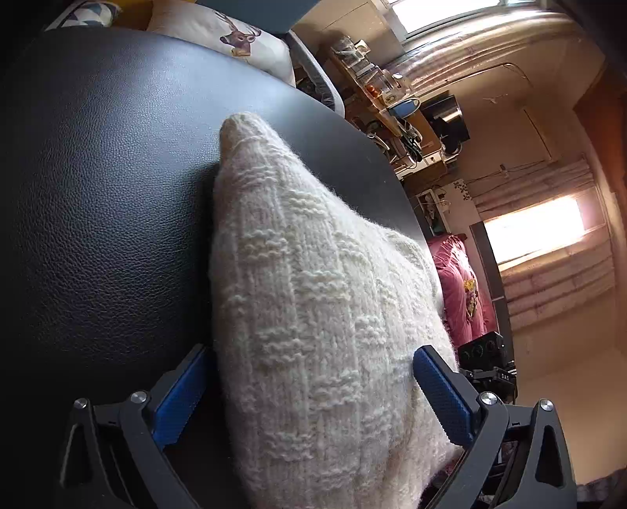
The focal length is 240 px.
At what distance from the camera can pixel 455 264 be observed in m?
1.099

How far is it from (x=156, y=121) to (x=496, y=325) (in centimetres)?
318.0

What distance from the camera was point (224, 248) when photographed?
9.8 centimetres

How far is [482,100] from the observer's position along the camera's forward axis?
5.016 feet

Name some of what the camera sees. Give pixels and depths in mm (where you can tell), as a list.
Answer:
- pink cloth (458, 294): 892 mm
- cream knitted garment (313, 297): 92 mm
- deer-print cushion (234, 35)
- black leather seat (105, 204)

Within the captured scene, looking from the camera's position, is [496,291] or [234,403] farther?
[496,291]

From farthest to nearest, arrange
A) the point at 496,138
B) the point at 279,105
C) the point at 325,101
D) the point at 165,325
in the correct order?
1. the point at 496,138
2. the point at 325,101
3. the point at 279,105
4. the point at 165,325

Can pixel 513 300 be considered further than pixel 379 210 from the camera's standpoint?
Yes

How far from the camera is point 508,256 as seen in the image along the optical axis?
2187 mm

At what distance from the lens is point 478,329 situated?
1.116m

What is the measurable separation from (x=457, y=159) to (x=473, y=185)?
1.185 feet

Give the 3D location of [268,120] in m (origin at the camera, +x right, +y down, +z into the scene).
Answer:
(-0.052, -0.180, 0.238)

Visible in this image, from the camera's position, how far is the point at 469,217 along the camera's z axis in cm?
230.3

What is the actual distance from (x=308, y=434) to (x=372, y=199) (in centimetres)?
38.6

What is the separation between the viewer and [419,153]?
1567mm

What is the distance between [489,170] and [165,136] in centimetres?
313.0

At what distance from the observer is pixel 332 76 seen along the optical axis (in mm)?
1054

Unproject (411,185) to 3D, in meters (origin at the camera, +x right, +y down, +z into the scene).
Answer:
(1.129, -1.005, 2.469)
